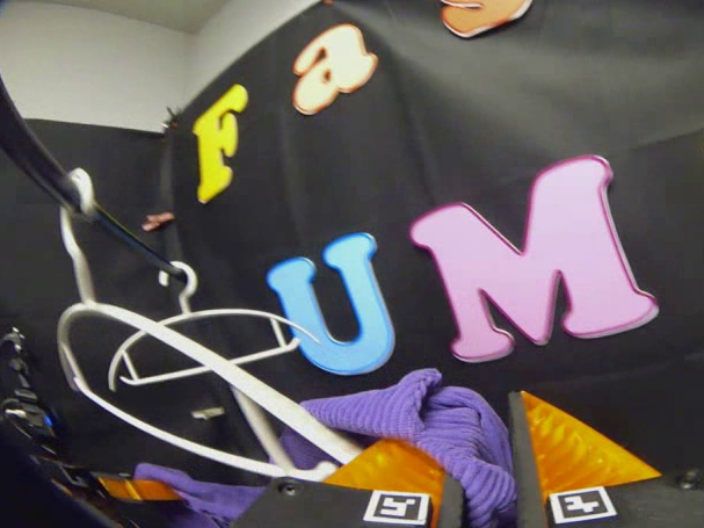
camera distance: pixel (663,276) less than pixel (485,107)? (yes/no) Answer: Yes
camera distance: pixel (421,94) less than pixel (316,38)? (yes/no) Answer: Yes
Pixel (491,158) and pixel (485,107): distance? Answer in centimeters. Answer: 10.2cm
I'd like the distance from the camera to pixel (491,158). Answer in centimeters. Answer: 51.7cm
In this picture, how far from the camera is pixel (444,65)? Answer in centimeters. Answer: 55.9cm
